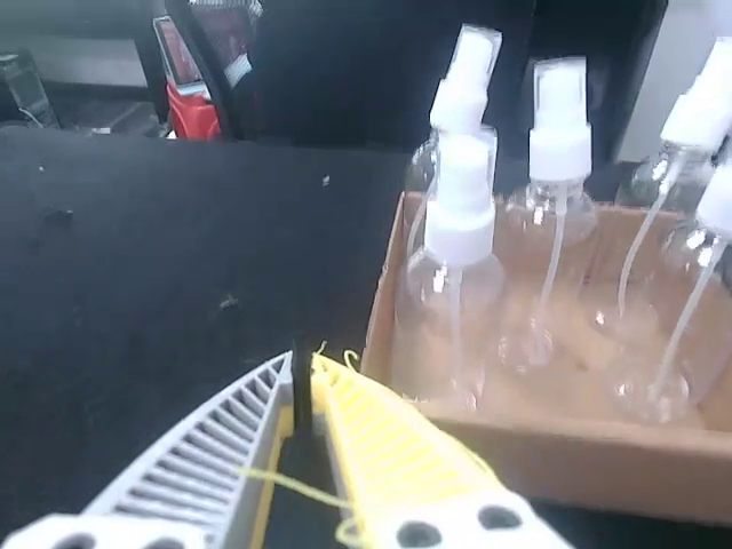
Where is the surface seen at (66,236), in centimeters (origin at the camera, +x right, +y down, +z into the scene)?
(-21.0, -2.3, 38.5)

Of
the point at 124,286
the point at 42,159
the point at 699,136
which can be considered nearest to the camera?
the point at 699,136

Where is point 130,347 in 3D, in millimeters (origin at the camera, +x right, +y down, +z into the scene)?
(-127, 46, 300)

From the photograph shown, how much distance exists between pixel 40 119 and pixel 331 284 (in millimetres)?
2039

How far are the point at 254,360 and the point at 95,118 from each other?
7.546ft

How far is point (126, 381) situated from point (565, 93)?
0.252 metres

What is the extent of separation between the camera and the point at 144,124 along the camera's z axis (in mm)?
2173

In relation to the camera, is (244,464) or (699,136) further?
(699,136)

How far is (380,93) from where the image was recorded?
632 mm

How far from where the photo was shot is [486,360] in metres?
0.283

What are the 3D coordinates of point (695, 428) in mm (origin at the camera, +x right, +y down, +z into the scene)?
(162, 76, 245)

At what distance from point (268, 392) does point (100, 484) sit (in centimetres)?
17.6

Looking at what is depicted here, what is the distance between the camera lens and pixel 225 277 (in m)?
0.344

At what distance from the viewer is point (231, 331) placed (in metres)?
0.306

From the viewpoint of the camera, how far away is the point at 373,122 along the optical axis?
0.661m

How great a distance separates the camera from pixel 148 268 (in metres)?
0.354

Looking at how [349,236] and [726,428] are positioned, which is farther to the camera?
[349,236]

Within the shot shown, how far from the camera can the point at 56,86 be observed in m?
2.191

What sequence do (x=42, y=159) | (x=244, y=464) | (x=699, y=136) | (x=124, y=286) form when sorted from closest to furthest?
(x=244, y=464), (x=699, y=136), (x=124, y=286), (x=42, y=159)

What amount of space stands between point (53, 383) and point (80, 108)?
2.377 meters

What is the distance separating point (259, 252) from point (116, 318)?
100 millimetres

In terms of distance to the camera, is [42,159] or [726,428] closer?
[726,428]

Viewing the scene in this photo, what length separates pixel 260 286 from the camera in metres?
0.335
